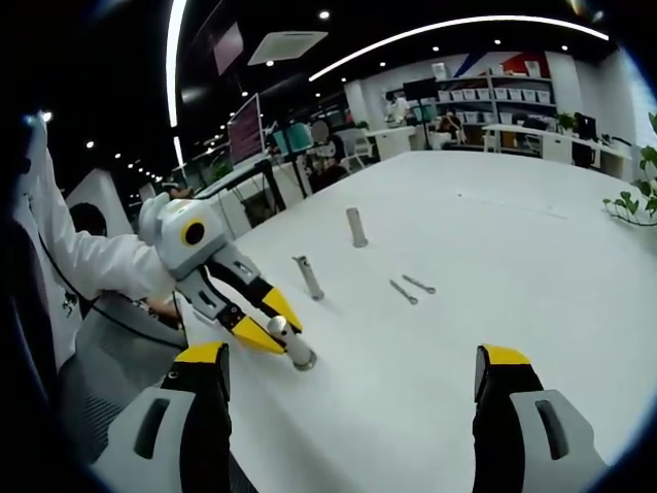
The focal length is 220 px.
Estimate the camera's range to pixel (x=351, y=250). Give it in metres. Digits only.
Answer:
0.36
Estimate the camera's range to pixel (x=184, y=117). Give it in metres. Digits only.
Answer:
3.23
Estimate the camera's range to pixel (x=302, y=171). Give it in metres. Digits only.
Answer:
2.20
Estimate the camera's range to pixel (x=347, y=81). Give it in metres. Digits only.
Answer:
4.80
